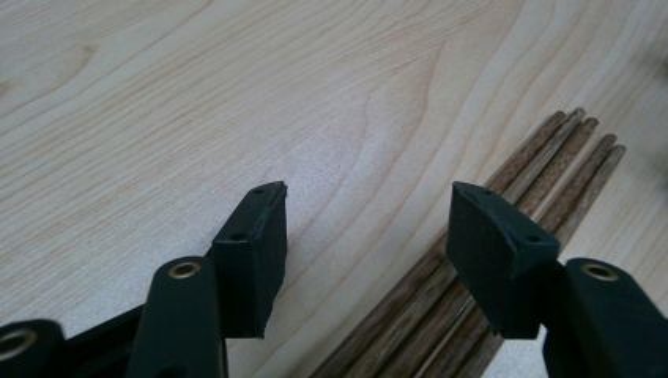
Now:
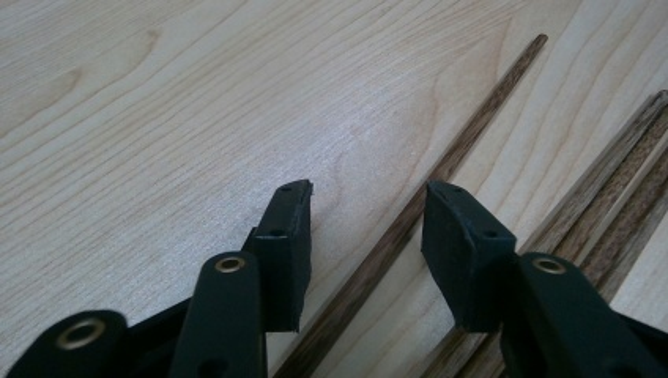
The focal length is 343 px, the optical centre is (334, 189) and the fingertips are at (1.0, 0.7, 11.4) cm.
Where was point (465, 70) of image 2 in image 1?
[398, 88]
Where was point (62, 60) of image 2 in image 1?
out of view
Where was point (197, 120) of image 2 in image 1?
[126, 134]
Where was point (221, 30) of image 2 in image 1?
[159, 47]
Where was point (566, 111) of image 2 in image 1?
[492, 128]
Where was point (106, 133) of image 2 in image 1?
[28, 146]
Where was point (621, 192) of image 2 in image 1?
[539, 207]
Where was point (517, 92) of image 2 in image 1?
[446, 108]
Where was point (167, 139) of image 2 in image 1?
[94, 153]
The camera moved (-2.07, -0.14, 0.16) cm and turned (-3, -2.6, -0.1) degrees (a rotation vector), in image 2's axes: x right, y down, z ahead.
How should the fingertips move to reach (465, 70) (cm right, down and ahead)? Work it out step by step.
In image 1: (398, 88)
Lens distortion: small
Corrected for the turn = (398, 88) rotated by (3, 2.6, 0.1) degrees = (416, 67)
Shift in x = 416 - 465 = -49 px
Pixels from centre = 416 - 334 = 82 px
Depth = (focal length * move right - pixels from centre * move ahead) / shift = (343 * (-2.07) - 82 * 0.16) / (-49) = (-710.01 - 13.12) / (-49) = -723.13 / (-49) = 14.8 cm
Right of the camera = (x - centre x) * depth / focal length = (465 - 334) * 14.8 / 343 = 5.7 cm
Down from the camera = (y - centre y) * depth / focal length = (70 - 189) * 14.8 / 343 = -5.1 cm
From the fingertips = (right, down, depth) - fingertips = (5.7, -5.1, 14.8) - (1.0, 0.7, 11.4) = (4.7, -5.8, 3.4) cm
Would closing now pinch that exact spot? no
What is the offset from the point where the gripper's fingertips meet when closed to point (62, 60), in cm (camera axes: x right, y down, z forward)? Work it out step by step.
In image 1: out of view, so can't triangulate
Estimated depth: about 13.4 cm
Right of the camera: about -10.8 cm
Down from the camera: about -5.1 cm
From the fingertips = (right, down, depth) - fingertips = (-10.8, -5.1, 13.4) - (1.0, 0.7, 11.4) = (-11.8, -5.8, 2.0) cm
Would closing now pinch that exact spot? no
